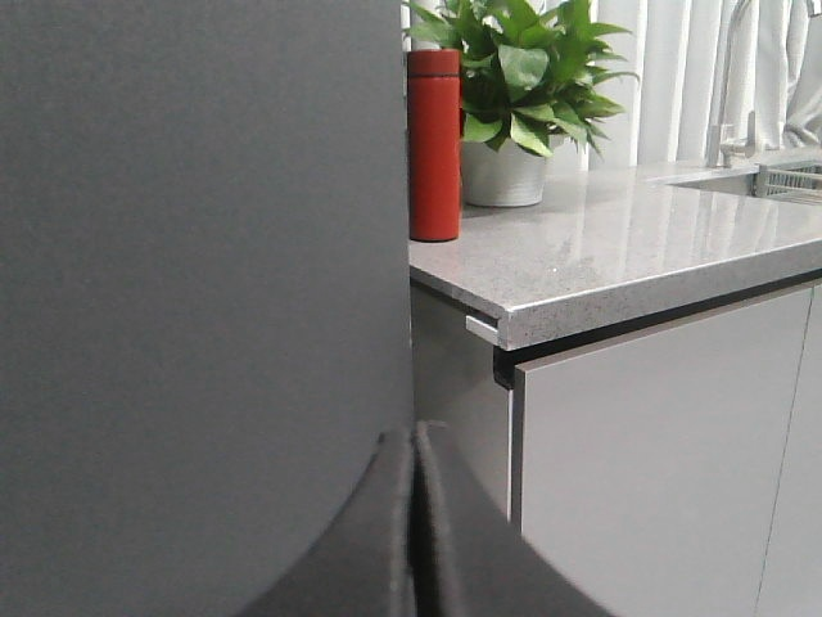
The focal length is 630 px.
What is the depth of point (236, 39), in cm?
42.0
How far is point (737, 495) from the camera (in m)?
0.947
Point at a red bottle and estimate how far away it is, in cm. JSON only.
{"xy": [434, 144], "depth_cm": 85.4}
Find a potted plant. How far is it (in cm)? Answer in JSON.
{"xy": [527, 64], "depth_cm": 99.3}
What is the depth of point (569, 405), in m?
0.706
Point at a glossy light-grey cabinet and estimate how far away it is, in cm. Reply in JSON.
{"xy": [655, 463], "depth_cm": 82.3}
